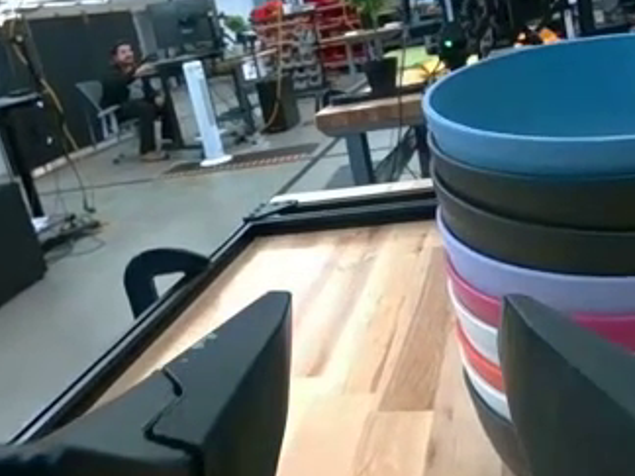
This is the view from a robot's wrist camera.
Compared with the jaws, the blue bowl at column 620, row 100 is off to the right.
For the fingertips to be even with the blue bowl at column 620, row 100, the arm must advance 22 cm.
